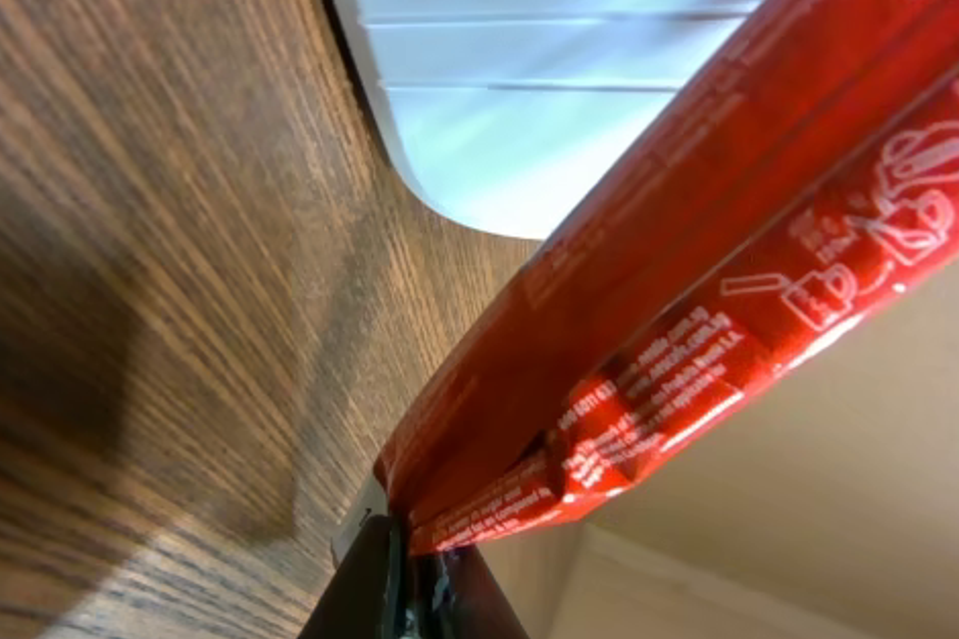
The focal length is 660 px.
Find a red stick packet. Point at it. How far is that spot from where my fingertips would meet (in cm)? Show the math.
Where the fingertips would meet: at (414, 547), depth: about 9.5 cm
Red stick packet: at (864, 133), depth: about 5.4 cm
Forward = object depth - fingertip depth = 5.4 - 9.5 = -4.1 cm
Right of the fingertips: about 3.7 cm
Down from the fingertips: about -4.9 cm
Distance = sqrt(forward^2 + right^2 + down^2) = sqrt((-4.1)^2 + 3.7^2 + (-4.9)^2) = 7.4 cm
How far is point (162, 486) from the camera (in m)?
0.080
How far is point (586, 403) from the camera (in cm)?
6.9
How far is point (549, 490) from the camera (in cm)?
7.2
